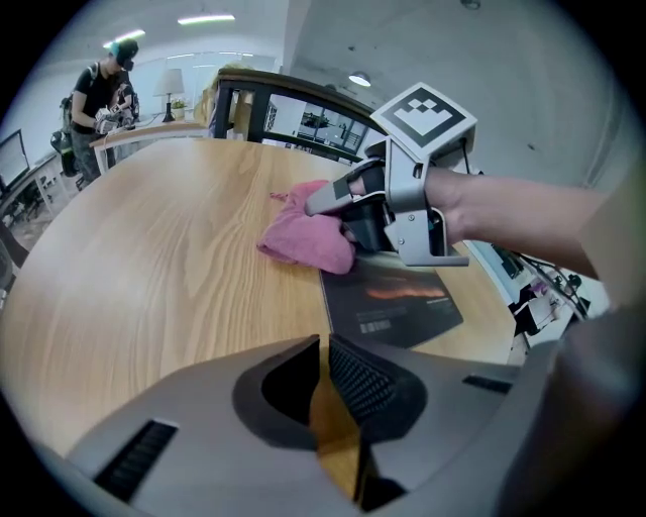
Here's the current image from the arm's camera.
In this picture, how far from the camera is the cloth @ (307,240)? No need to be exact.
Roughly 14 centimeters.

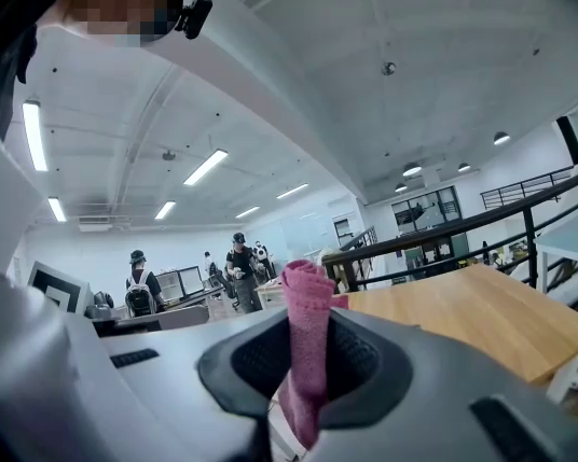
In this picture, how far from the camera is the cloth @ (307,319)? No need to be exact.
Roughly 8 centimeters.

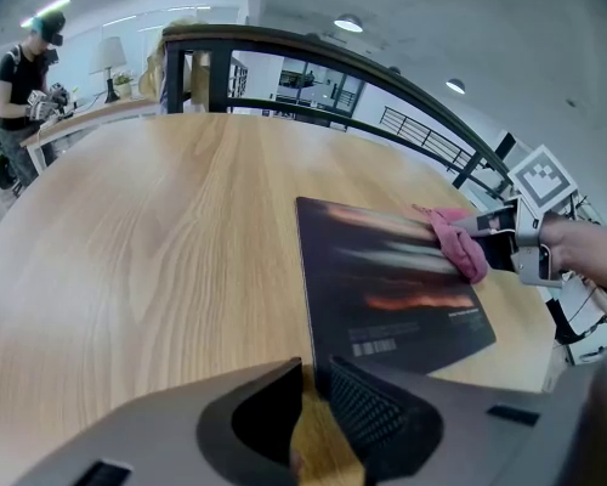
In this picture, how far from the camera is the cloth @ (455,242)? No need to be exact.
Roughly 20 centimeters.

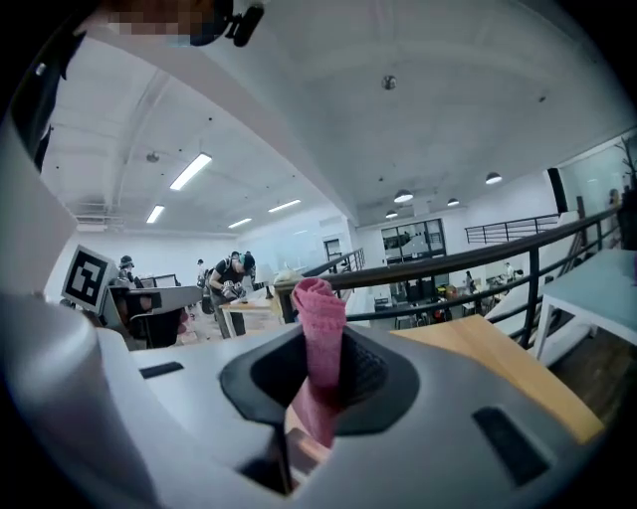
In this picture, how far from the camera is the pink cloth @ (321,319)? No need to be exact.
Roughly 9 centimeters.

